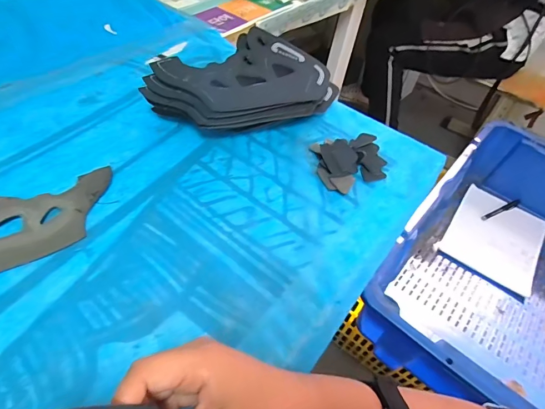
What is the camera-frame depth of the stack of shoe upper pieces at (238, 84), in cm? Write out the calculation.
Opposite edges: (146, 99), (321, 63)
Actual size across the view ≈ 22.4 cm
Size in pixels = √((321 - 146)² + (99 - 63)²) = 179 px
Focal length ≈ 370 px
Distance from the camera = focal length × actual size / size in pixels = 370 × 22.4 / 179 = 46.3 cm
